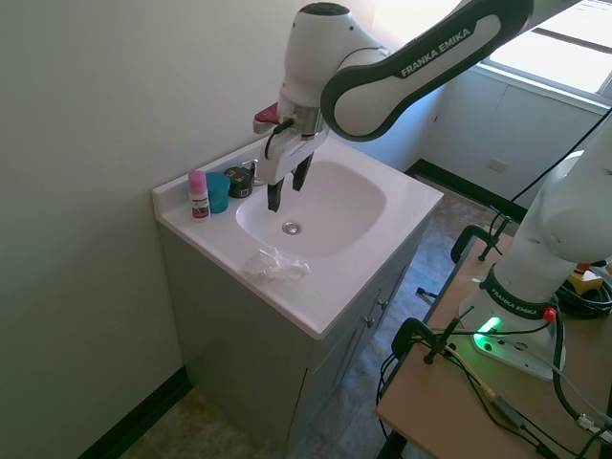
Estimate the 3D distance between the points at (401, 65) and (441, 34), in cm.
5.1
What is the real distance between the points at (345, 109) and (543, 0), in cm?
24.1
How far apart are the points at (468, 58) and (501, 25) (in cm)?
4.4
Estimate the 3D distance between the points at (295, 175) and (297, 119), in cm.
18.4
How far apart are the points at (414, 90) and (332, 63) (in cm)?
13.9
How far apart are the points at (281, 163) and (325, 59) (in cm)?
16.9
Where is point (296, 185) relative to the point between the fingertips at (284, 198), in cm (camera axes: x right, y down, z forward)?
2.4, -2.7, 2.0
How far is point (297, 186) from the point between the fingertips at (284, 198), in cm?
4.1
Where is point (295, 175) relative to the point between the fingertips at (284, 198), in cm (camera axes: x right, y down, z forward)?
2.3, -4.7, 0.5
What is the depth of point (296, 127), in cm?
59.6
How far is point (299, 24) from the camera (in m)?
0.510
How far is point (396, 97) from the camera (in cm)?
46.0
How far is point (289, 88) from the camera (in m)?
0.567
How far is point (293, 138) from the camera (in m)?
0.602
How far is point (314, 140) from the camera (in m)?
0.686
